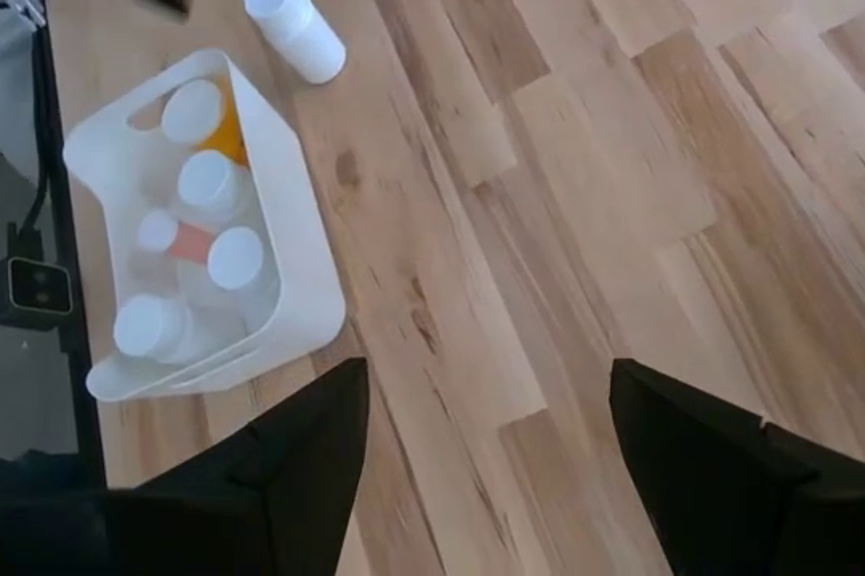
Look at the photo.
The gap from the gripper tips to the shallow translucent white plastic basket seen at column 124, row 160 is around 36.7 cm.
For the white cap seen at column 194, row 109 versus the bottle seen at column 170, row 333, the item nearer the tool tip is the bottle.
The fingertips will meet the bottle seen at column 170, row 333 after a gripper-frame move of 17.0 cm to the left, 7.2 cm down and 17.3 cm forward.
